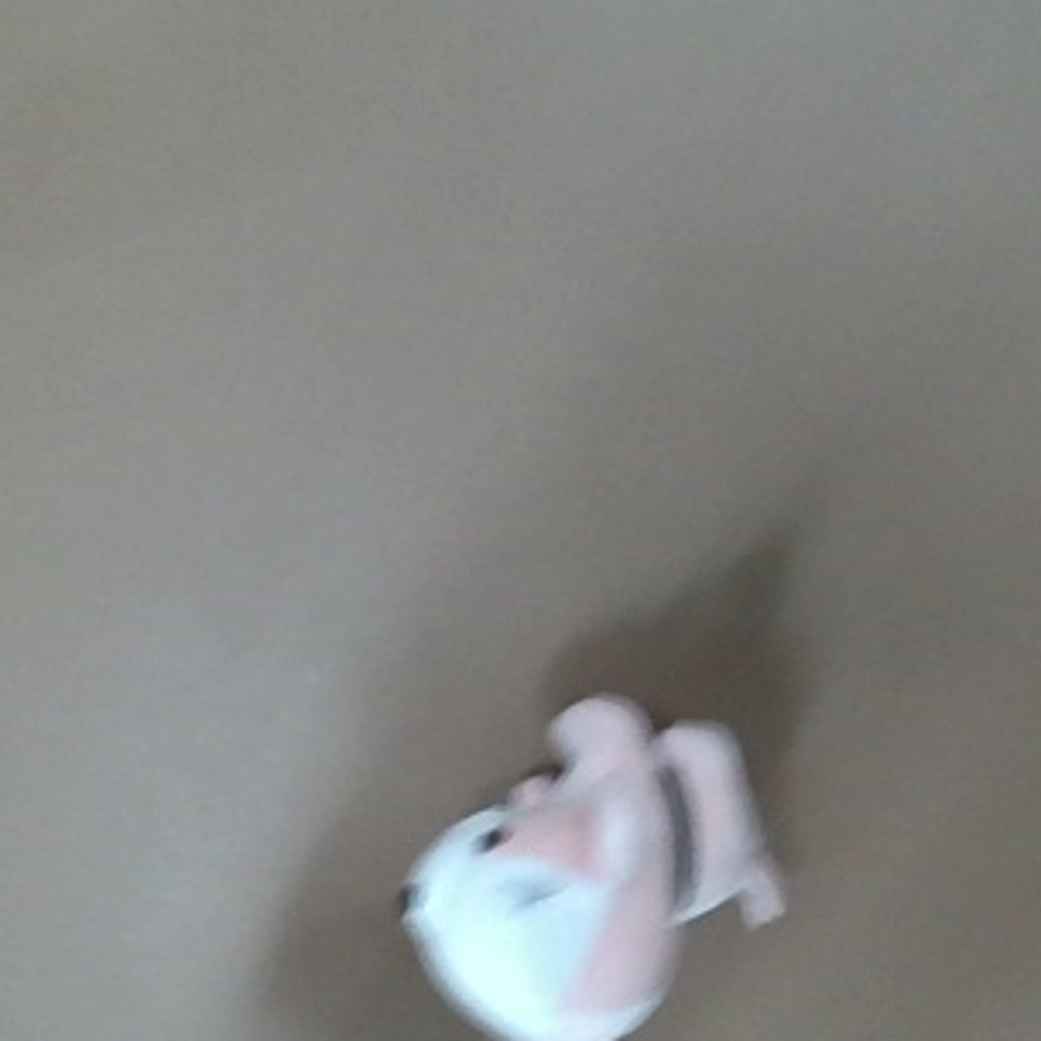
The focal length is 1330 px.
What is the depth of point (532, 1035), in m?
0.553
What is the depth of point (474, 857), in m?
0.550
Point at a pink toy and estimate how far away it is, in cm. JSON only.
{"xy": [549, 905], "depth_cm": 53.3}
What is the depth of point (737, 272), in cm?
56.4
